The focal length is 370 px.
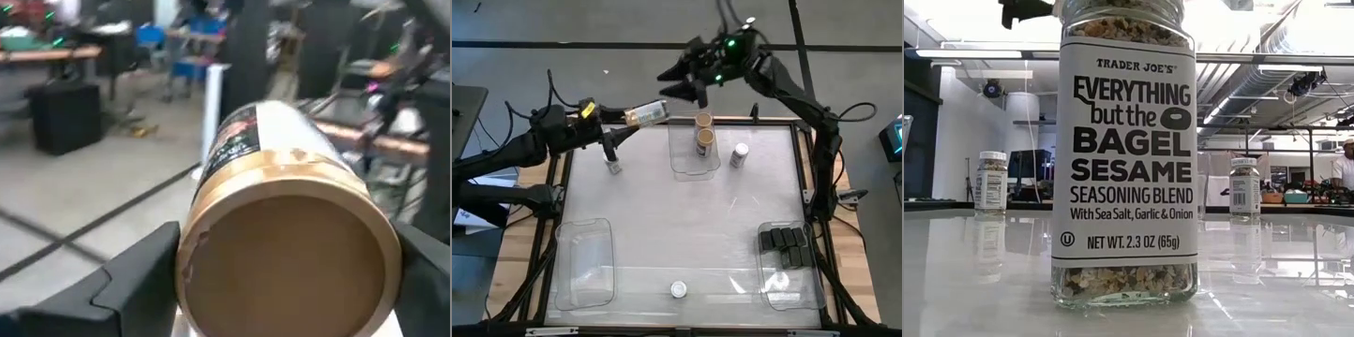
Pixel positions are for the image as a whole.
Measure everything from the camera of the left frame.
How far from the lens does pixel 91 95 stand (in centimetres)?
359.8

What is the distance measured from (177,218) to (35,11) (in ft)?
9.619

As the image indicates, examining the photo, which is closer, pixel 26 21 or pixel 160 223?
pixel 160 223

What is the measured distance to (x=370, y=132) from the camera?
1749 millimetres

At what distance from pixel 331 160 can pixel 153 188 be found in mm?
2998

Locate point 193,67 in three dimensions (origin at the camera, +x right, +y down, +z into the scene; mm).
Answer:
(-474, -1561, 5710)

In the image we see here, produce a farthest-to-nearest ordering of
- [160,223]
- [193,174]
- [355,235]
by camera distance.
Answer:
1. [193,174]
2. [160,223]
3. [355,235]

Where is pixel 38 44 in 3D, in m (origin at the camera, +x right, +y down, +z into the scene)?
(-1.713, -1.146, 3.495)

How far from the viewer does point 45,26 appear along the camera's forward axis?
12.639 ft

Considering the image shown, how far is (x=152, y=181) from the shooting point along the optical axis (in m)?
3.163

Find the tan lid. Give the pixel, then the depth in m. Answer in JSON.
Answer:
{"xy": [206, 271], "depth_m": 0.090}

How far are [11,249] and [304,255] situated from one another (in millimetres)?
2458

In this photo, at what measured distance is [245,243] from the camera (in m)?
0.089

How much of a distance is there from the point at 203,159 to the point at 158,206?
1056 mm

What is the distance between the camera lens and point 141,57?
223.65 inches

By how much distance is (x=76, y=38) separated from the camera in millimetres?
3929

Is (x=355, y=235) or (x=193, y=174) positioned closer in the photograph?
(x=355, y=235)

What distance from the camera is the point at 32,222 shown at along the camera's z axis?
96.03 inches
